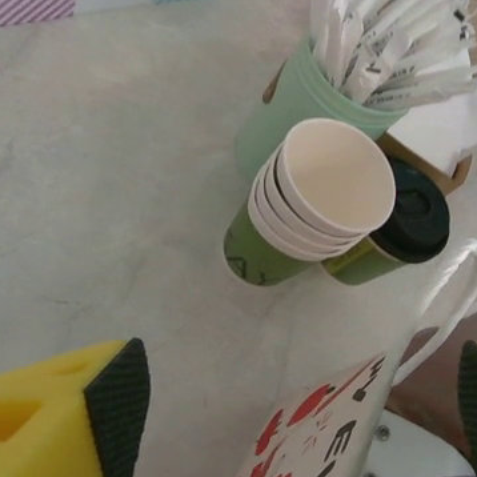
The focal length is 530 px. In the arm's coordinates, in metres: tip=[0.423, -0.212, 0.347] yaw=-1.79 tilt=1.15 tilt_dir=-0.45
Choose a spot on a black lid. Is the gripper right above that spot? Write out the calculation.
Black lid: pixel (412, 216)
Spot straight below the gripper: below the image
Gap right in the image ~ 0.196 m
Gap up in the image ~ 0.190 m
Image right, in the arm's axes = (cos(yaw), sin(yaw)) = (cos(-1.79), sin(-1.79)) = (-0.217, -0.976)
Image up, in the arm's axes = (-sin(yaw), cos(yaw)) = (0.976, -0.217)
Move = gap right * image right + gap up * image up = 0.196 * (-0.217, -0.976) + 0.190 * (0.976, -0.217) = (0.143, -0.233) m
Target = tip + move = (0.423, -0.212) + (0.143, -0.233) = (0.566, -0.445) m
Length of the move = sqrt(0.143**2 + (-0.233)**2) = 0.273 m
Lined up (within 0.02 m)? 0.273 >= 0.02, so no
